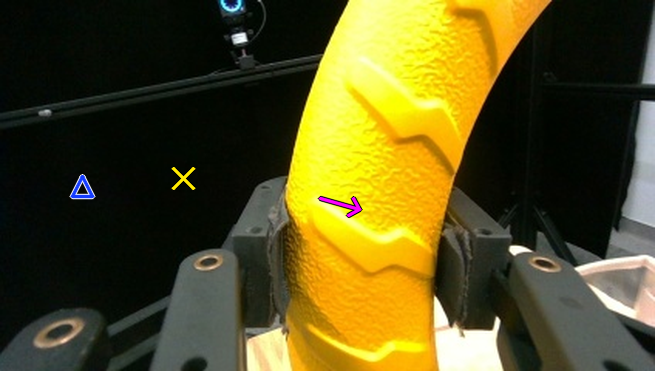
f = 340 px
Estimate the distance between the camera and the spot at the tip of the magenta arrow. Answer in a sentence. The distance between the camera and the spot at the tip of the magenta arrow comes out to 2.8 inches.
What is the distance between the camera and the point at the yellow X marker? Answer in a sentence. From where the picture was taken, the point at the yellow X marker is about 42.7 inches away.
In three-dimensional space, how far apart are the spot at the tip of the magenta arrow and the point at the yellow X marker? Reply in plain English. Straight-line distance, the spot at the tip of the magenta arrow to the point at the yellow X marker: 44.0 inches.
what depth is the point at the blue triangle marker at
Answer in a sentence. The distance between the lens and the point at the blue triangle marker is 39.7 inches.
